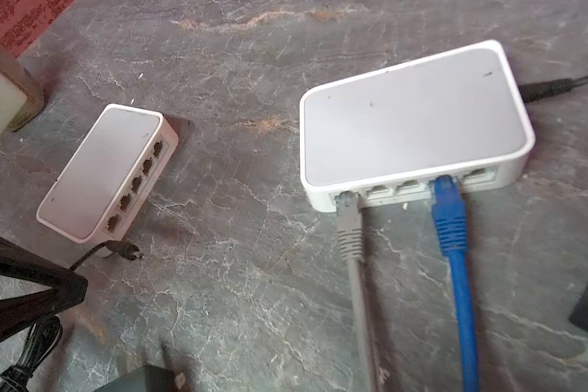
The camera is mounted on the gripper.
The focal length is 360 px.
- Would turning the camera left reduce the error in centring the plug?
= yes
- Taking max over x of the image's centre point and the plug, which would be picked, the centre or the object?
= the centre
